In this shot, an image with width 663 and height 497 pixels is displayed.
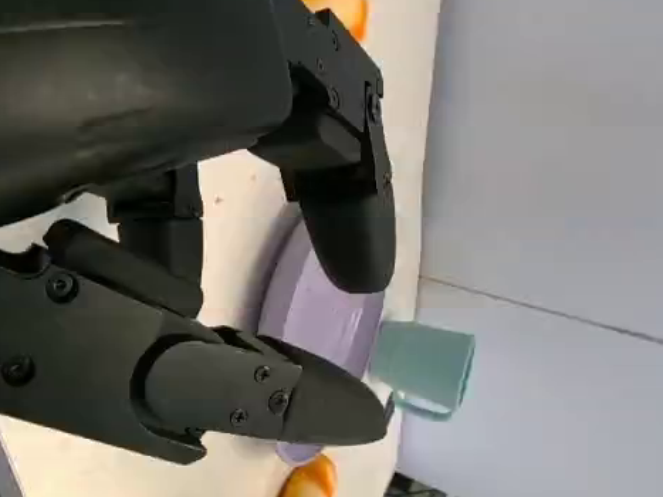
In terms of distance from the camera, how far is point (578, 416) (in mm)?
682

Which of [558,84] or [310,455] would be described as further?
[558,84]

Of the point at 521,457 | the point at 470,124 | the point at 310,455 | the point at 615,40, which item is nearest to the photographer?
the point at 310,455

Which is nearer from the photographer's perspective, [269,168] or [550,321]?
[269,168]

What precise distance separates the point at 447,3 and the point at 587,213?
0.252 metres

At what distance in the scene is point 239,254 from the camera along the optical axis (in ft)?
0.939

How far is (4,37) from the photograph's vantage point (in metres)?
0.053

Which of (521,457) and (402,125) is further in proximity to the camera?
(521,457)

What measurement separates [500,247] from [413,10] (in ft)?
0.914

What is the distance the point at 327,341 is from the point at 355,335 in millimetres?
78

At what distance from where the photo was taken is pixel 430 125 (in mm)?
625

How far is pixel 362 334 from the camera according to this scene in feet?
1.734

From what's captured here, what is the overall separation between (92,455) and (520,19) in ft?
1.701

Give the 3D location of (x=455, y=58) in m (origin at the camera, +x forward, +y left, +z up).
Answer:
(0.584, -0.125, 0.194)

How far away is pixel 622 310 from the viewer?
601mm

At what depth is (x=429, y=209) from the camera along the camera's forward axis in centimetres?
66.5

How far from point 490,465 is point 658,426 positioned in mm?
232

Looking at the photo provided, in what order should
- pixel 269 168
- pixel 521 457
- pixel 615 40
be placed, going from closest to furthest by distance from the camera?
pixel 269 168 < pixel 615 40 < pixel 521 457

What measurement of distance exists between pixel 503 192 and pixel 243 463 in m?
0.410

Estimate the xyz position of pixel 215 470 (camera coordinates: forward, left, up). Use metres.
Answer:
(0.305, 0.065, -0.124)

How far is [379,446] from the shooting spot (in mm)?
731

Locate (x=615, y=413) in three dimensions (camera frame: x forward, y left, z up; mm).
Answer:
(656, -328, -193)

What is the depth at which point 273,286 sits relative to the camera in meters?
0.316
